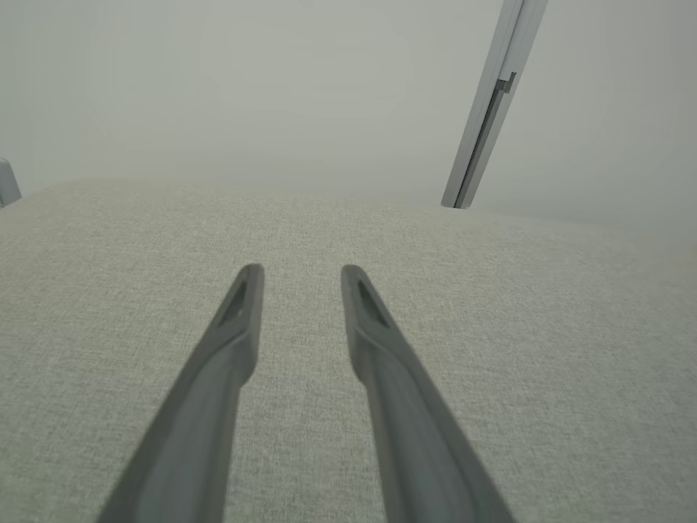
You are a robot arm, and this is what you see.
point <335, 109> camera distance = 66 cm
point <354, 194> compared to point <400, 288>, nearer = point <400, 288>
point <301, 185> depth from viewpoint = 74 cm
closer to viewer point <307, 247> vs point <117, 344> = point <117, 344>
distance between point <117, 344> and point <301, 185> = 57 cm
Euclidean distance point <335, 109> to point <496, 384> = 57 cm
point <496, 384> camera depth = 23 cm
